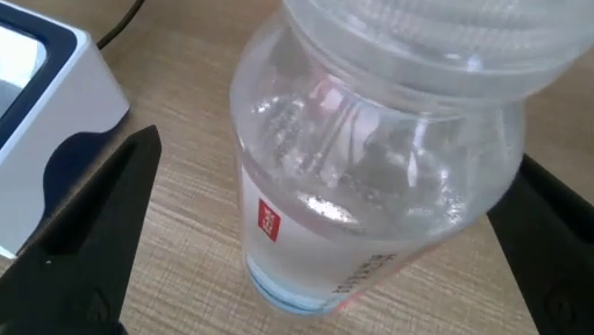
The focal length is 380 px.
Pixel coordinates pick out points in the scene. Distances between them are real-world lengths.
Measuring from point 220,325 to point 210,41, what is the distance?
19.1 centimetres

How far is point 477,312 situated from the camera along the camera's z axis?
0.21 meters

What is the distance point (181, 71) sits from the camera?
257 millimetres

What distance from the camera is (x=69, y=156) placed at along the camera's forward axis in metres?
0.19

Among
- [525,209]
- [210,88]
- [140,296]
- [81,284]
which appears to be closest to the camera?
[81,284]

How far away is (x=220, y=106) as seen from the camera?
9.78 inches

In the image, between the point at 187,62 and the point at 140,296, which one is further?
the point at 187,62

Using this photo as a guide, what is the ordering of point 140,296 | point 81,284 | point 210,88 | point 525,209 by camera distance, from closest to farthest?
point 81,284 → point 525,209 → point 140,296 → point 210,88

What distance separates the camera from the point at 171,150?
231 mm

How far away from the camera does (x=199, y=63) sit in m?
0.26

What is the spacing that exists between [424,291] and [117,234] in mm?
176

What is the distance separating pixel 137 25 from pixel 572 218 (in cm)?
28.1

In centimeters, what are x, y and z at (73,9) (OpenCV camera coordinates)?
(-16.7, -11.8, 27.0)

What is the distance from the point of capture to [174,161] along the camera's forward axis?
0.23 m

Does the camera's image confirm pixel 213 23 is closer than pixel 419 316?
No

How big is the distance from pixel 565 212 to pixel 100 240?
0.329 feet

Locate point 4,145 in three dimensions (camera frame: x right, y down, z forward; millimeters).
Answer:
(-128, -9, 157)

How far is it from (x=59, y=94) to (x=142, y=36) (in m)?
0.11

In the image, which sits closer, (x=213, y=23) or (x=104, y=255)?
(x=104, y=255)

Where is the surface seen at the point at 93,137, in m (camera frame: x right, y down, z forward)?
(-0.115, -0.017, 0.207)

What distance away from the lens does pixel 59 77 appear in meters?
0.17

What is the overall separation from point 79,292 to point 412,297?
0.592ft

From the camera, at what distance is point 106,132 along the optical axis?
216 mm
